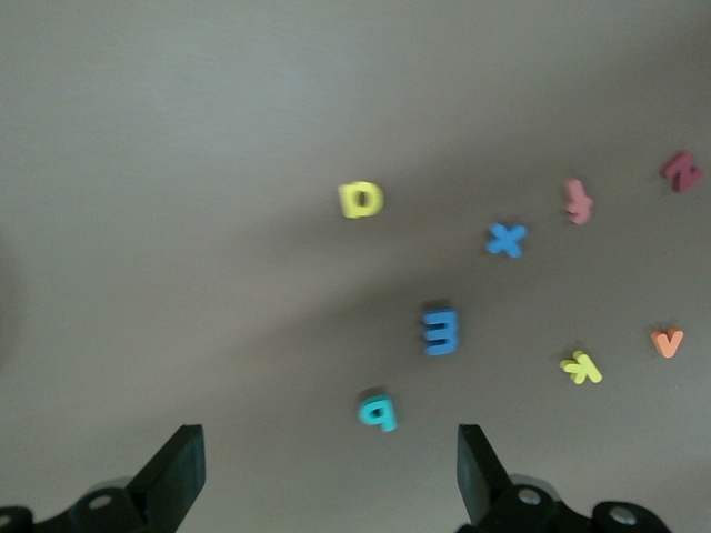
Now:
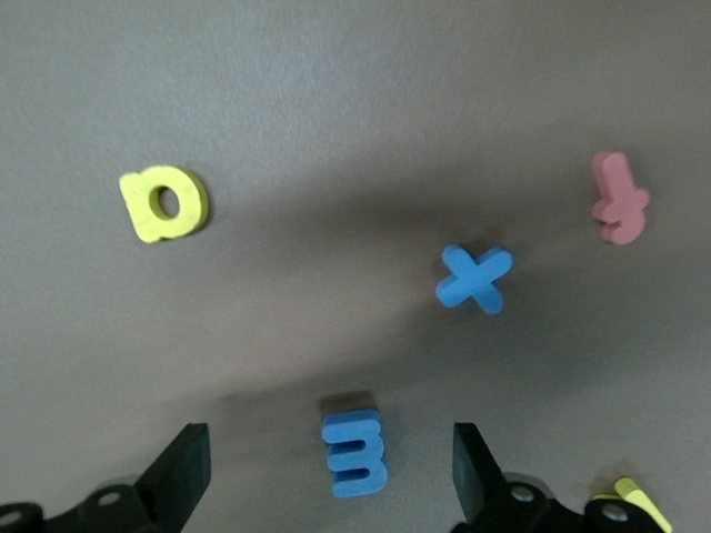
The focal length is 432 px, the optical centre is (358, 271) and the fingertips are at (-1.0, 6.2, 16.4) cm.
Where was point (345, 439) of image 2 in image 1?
[435, 322]
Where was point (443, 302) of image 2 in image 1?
[490, 250]
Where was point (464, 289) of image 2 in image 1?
[500, 244]
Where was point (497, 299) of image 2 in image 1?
[517, 250]
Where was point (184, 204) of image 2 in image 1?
[371, 201]
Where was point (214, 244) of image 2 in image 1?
[384, 218]
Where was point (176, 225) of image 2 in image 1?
[367, 210]
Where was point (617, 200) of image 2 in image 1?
[576, 202]
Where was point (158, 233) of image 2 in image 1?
[354, 214]
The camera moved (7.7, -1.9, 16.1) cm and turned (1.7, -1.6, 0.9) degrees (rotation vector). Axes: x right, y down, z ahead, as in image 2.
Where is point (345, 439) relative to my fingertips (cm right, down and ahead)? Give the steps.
In image 1: (435, 322)
Lens distortion: small
With the camera's turn undone = (435, 322) rotated by (-1.7, 1.6, -0.9) degrees = (449, 334)
Disparity in y = 334 - 439 = -105 px
Pixels from centre = 334 - 271 = 63 px
Depth = (focal length · move down - pixels from centre · move ahead) / disparity = (432 · (-1.9) - 63 · 16.1) / (-105) = (-820.8 - 1014.3) / (-105) = -1835.1 / (-105) = 17.5 cm
Right of the camera = (x - centre x) · depth / focal length = (345 - 358) · 17.5 / 432 = -0.5 cm
Down from the camera = (y - centre y) · depth / focal length = (439 - 271) · 17.5 / 432 = 6.8 cm
From the fingertips = (right, down, depth) - fingertips = (-0.5, 6.8, 17.5) - (-1.0, 6.2, 16.4) = (0.5, 0.6, 1.1) cm
If I closed now, would that point be between the fingertips? maybe
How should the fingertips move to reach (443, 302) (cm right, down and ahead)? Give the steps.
In image 1: (490, 250)
Lens distortion: small
With the camera's turn undone = (490, 250) rotated by (-1.7, 1.6, -0.9) degrees = (503, 261)
Disparity in x = 503 - 443 = 60 px
Pixels from centre = 503 - 358 = 145 px
Depth = (focal length · move right - pixels from centre · move ahead) / disparity = (432 · 7.7 - 145 · 16.1) / 60 = (3326.4 - 2334.5) / 60 = 991.9 / 60 = 16.5 cm
Right of the camera = (x - centre x) · depth / focal length = (443 - 358) · 16.5 / 432 = 3.2 cm
Down from the camera = (y - centre y) · depth / focal length = (302 - 271) · 16.5 / 432 = 1.2 cm
From the fingertips = (right, down, depth) - fingertips = (3.2, 1.2, 16.5) - (-1.0, 6.2, 16.4) = (4.2, -5.0, 0.1) cm
If I closed now, would that point be between the fingertips? no
